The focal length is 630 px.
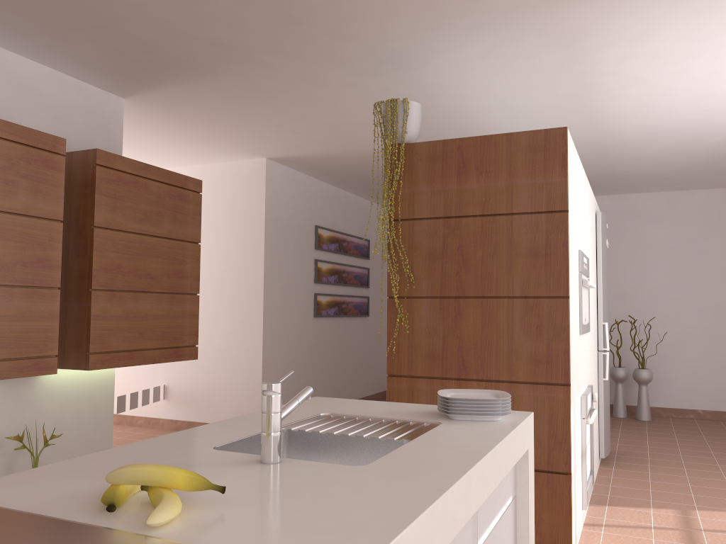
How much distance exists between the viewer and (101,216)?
3435mm

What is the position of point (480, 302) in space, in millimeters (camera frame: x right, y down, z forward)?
(570, 150, 3055)

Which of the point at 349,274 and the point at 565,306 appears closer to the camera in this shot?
the point at 565,306

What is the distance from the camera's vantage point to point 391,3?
2797mm

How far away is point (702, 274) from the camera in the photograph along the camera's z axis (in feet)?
22.5

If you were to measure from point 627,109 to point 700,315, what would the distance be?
141 inches

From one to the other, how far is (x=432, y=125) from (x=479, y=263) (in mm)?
1874

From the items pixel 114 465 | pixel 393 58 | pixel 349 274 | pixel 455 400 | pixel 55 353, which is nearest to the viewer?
pixel 114 465

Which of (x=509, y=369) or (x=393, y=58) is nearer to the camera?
(x=509, y=369)

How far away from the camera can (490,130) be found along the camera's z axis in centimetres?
474

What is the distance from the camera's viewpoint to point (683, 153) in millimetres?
5363

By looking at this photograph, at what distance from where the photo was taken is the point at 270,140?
5075 millimetres

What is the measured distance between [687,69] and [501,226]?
154 cm

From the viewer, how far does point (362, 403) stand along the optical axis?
225 cm

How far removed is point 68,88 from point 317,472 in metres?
3.28

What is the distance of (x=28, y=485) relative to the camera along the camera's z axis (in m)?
1.17

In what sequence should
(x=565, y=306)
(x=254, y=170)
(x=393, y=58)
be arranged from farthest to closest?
1. (x=254, y=170)
2. (x=393, y=58)
3. (x=565, y=306)

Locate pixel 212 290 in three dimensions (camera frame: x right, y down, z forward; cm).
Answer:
(-139, 17, 580)

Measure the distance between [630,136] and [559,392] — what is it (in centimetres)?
280

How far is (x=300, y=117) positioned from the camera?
14.6ft

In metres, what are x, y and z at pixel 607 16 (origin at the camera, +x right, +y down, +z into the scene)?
(1.13, -1.18, 2.90)

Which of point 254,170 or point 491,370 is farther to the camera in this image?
point 254,170

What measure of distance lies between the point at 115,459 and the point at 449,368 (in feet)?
6.48
